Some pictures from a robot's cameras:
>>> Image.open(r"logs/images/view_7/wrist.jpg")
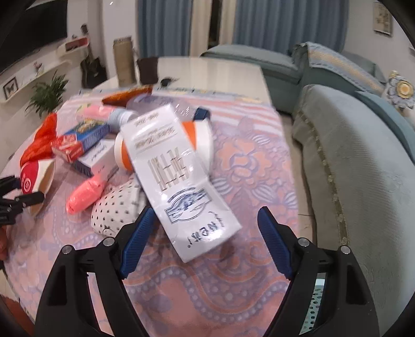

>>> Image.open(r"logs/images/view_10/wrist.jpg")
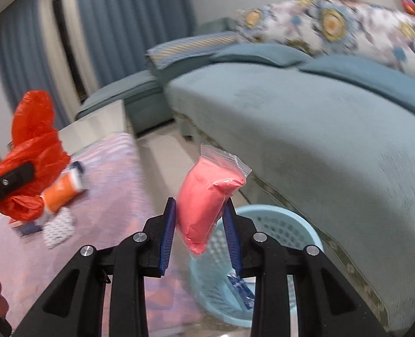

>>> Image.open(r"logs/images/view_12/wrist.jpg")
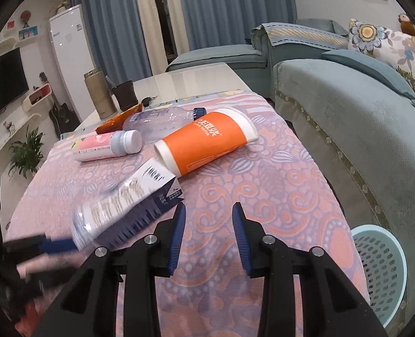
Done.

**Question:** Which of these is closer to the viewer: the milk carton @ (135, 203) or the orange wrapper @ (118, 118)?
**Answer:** the milk carton

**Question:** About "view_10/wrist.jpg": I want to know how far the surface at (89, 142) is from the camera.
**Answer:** 55 cm

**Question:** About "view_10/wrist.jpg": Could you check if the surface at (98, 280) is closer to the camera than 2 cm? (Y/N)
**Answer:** N

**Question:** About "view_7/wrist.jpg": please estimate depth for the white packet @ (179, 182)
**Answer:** 13 cm

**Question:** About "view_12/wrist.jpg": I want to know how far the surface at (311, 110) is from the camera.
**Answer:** 59 cm

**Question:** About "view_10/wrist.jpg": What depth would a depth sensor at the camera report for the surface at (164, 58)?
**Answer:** 95 cm

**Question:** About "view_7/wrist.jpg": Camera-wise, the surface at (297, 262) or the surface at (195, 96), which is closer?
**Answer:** the surface at (297, 262)

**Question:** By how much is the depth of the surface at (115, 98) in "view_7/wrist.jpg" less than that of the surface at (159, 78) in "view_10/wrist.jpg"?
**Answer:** 83 cm

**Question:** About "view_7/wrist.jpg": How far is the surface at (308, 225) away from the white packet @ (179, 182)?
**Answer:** 65 cm

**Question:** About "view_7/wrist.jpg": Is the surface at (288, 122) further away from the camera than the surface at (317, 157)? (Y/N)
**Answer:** Y

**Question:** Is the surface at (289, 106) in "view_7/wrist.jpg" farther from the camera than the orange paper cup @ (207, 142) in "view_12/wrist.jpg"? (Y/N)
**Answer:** Y

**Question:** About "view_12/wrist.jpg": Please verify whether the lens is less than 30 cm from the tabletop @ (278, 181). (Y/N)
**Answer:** Y

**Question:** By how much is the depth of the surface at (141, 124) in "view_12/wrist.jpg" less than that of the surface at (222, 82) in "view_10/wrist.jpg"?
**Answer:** 38 cm

